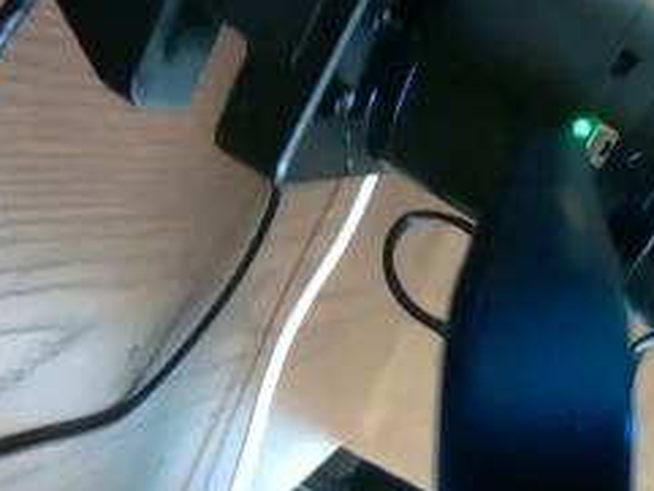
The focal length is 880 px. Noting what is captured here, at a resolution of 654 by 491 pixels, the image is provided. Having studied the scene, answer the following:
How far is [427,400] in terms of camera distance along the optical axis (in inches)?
38.27

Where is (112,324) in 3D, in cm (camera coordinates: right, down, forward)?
(-7.8, 3.1, 36.3)

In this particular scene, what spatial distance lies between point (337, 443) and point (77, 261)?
65.7 centimetres

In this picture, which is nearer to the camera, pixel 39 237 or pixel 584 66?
pixel 584 66

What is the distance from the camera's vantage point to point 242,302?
0.477 m

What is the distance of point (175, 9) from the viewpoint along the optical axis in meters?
0.159

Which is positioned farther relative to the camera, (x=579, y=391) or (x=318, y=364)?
(x=318, y=364)

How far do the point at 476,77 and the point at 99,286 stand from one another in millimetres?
212

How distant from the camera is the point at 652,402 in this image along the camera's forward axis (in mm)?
868

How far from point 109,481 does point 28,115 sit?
0.712ft

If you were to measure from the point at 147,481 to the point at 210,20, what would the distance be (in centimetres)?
35.3

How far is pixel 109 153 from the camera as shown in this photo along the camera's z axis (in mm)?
308

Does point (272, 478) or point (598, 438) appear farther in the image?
point (272, 478)

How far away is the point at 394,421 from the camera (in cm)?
99.1

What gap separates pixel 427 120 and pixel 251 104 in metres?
0.035

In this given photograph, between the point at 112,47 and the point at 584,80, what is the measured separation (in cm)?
8.0

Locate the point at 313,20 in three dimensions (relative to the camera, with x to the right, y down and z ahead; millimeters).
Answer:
(-1, -36, 151)

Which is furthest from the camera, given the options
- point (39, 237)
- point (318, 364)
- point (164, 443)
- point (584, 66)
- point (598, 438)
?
point (318, 364)

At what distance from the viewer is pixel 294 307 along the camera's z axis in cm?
54.4

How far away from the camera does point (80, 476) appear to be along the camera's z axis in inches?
15.75

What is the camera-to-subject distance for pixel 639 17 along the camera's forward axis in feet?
0.524

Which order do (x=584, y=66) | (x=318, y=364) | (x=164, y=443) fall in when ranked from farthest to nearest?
(x=318, y=364) > (x=164, y=443) > (x=584, y=66)

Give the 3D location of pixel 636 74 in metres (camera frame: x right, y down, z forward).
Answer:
(0.056, -0.031, 0.155)
